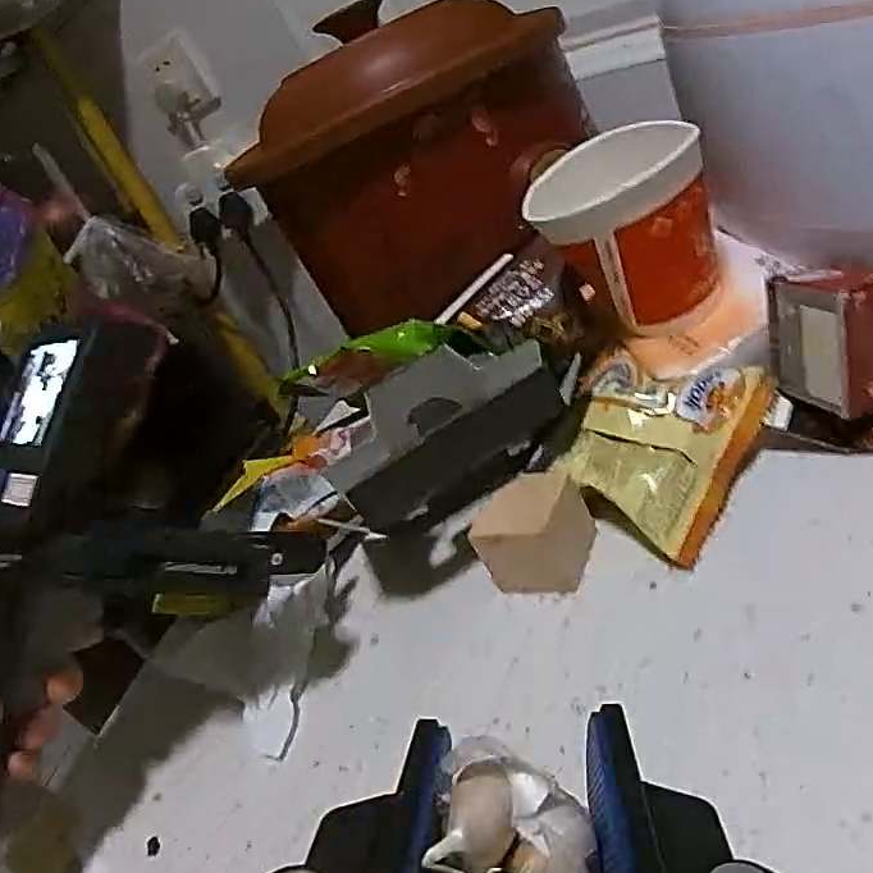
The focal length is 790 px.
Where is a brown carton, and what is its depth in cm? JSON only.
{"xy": [854, 339], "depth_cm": 27.9}
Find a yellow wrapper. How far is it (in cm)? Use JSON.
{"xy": [681, 442], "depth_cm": 30.6}
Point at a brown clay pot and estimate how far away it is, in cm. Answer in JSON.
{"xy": [412, 147], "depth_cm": 37.7}
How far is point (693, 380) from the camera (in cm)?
31.6
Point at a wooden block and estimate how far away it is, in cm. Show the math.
Pixel: (534, 538)
Edge pixels: (506, 487), (573, 593)
Apparent size = √((573 − 506)² + (593 − 487)²) = 125 px
Physical size ≈ 5.0 cm
Distance from the camera = focal length × physical size ÷ apparent size = 790 × 5.0 ÷ 125 = 31.6 cm
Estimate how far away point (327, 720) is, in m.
0.323
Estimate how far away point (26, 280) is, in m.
0.500
